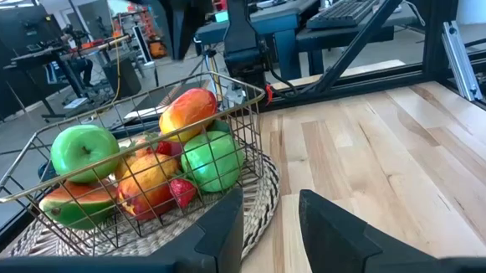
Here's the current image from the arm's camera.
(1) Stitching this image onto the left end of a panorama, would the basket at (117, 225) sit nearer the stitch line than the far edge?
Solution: no
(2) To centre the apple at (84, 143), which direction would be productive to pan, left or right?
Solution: left
